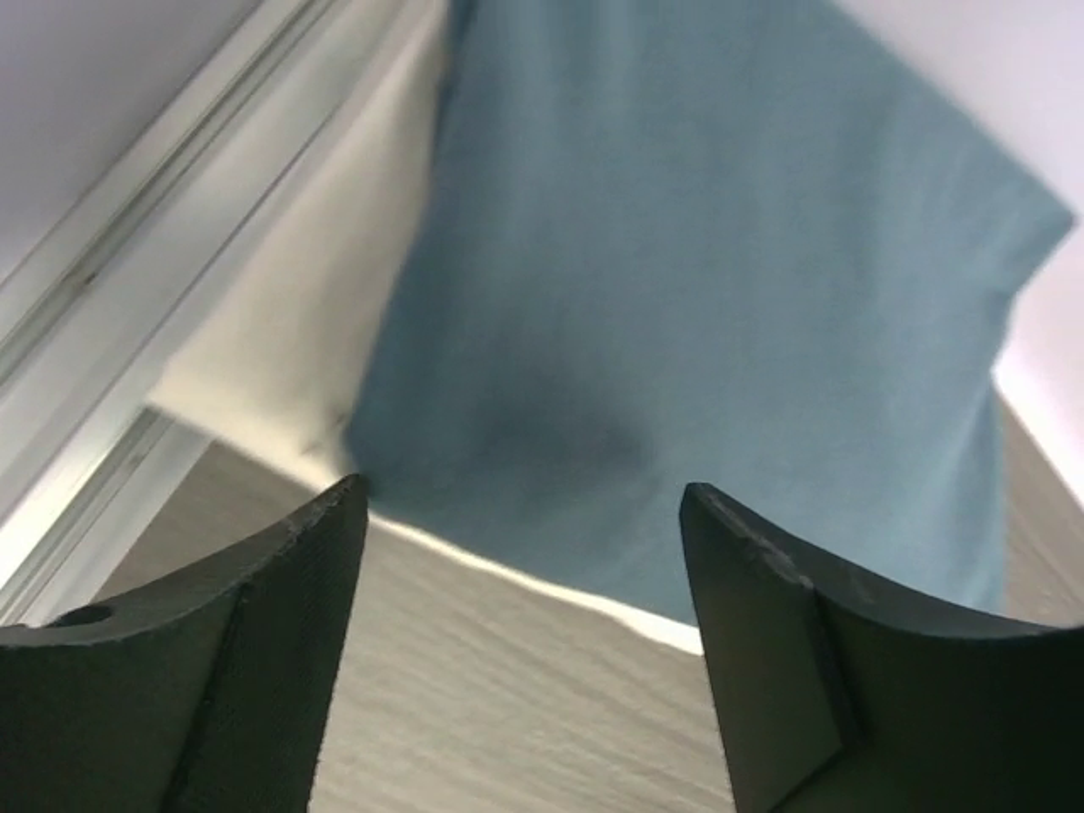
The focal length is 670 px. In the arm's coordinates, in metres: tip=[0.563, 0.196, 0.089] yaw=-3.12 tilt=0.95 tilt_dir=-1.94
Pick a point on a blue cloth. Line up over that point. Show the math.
Blue cloth: at (720, 254)
Spot straight below the gripper: (478, 477)
Gap right in the picture ≈ 0.069 m
Gap up in the picture ≈ 0.063 m
Picture right, in the arm's axes = (cos(yaw), sin(yaw)) = (cos(-3.12), sin(-3.12)) = (-1.000, -0.022)
Picture up, in the arm's axes = (-sin(yaw), cos(yaw)) = (0.022, -1.000)
Move = gap right × picture right + gap up × picture up = 0.069 × (-1.000, -0.022) + 0.063 × (0.022, -1.000) = (-0.068, -0.065) m
Goal = tip + move = (0.563, 0.196) + (-0.068, -0.065) = (0.495, 0.131) m
Length of the move = √((-0.068)² + (-0.065)²) = 0.094 m
Lined up to begin with (within 0.02 m)? 0.094 ≥ 0.02, so no
